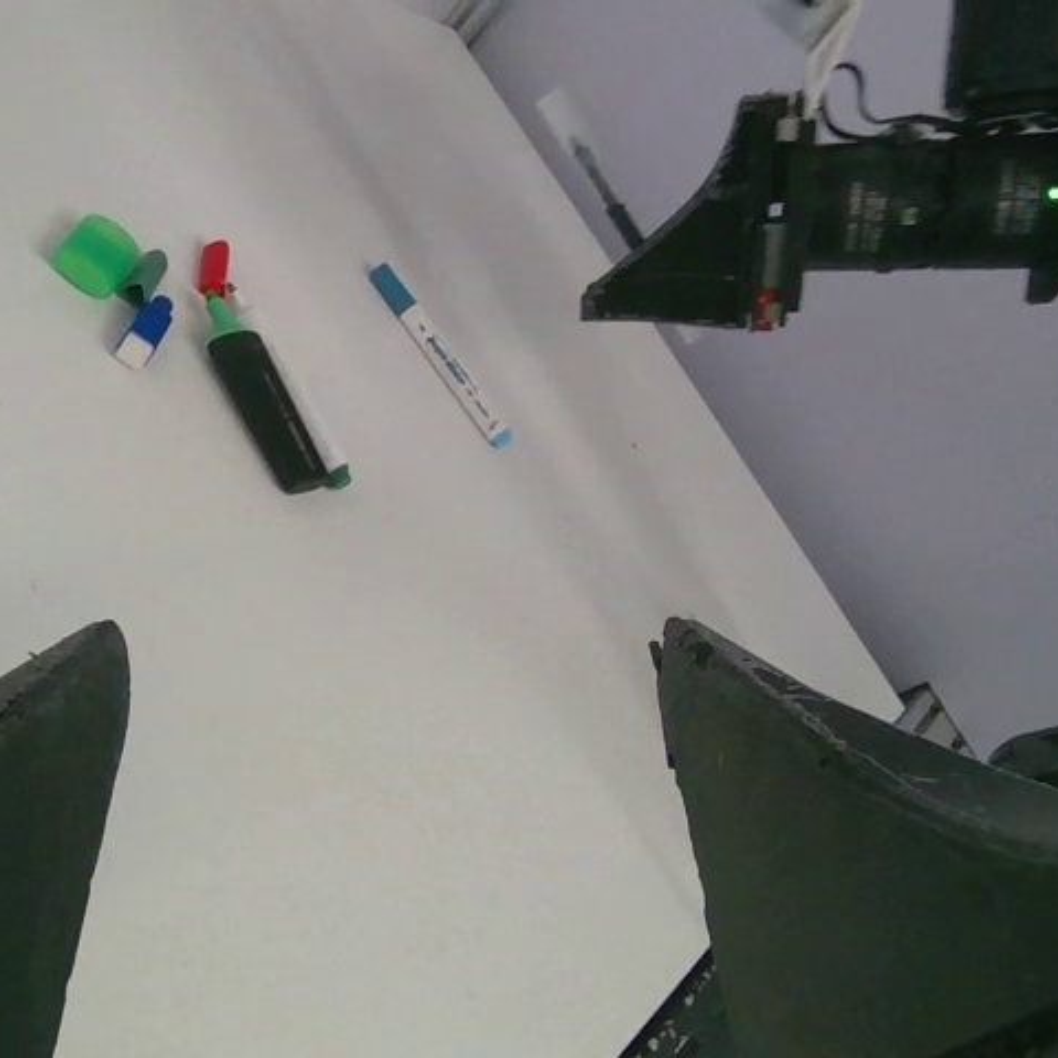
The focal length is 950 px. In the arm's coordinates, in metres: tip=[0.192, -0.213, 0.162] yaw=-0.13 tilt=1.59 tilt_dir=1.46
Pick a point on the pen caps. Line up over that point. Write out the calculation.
Pen caps: at (98, 252)
Where the gripper would land: (19, 920)
Gap right in the image ≈ -0.042 m (measured in the arm's xy plane; from this camera angle, the point appears right of the landing spot)
Gap up in the image ≈ 0.249 m
Image right, in the arm's axes = (cos(yaw), sin(yaw)) = (cos(-0.13), sin(-0.13)) = (0.992, -0.130)
Image up, in the arm's axes = (-sin(yaw), cos(yaw)) = (0.130, 0.992)
Move = gap right · image right + gap up · image up = -0.042 · (0.992, -0.130) + 0.249 · (0.130, 0.992) = (-0.009, 0.252) m
New position = tip + move = (0.192, -0.213) + (-0.009, 0.252) = (0.183, 0.039) m
Length of the move = √((-0.009)² + 0.252²) = 0.252 m
Lined up before moving (within 0.02 m)? 0.252 ≥ 0.02, so no
